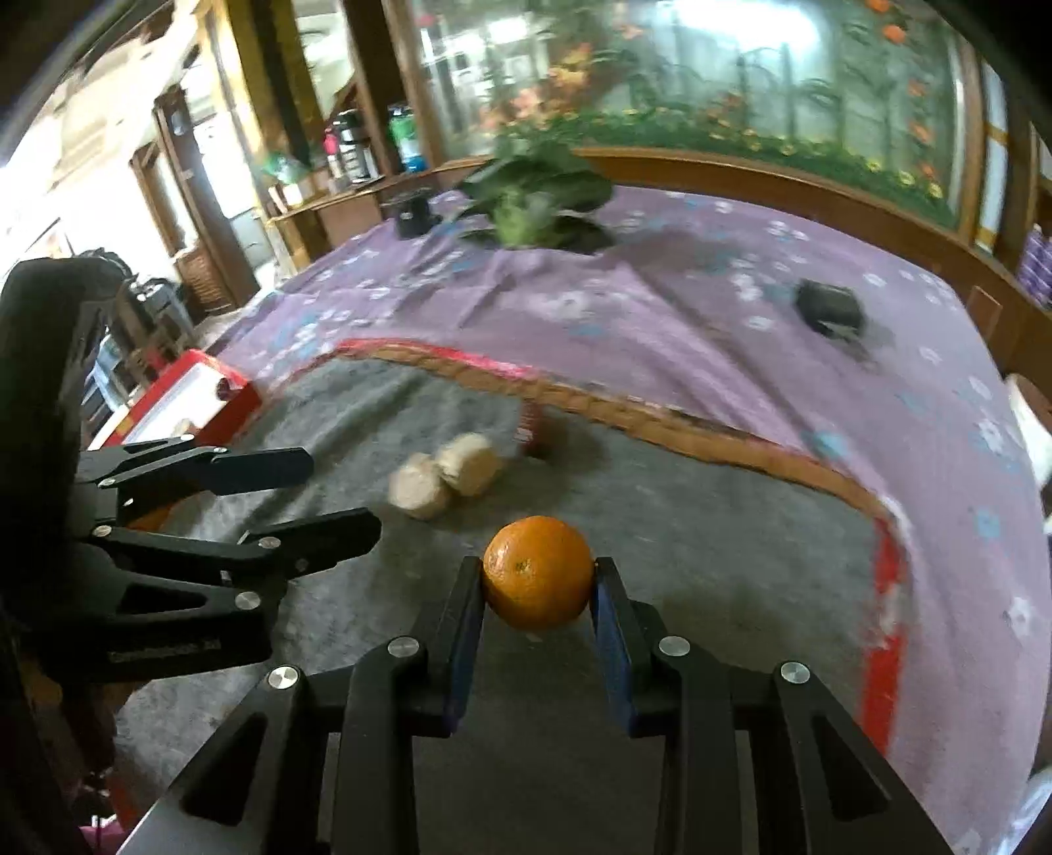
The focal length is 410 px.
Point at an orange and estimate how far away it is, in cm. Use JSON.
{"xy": [538, 559], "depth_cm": 10.6}
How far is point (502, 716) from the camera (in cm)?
12.2
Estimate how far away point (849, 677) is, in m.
0.098
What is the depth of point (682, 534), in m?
0.153
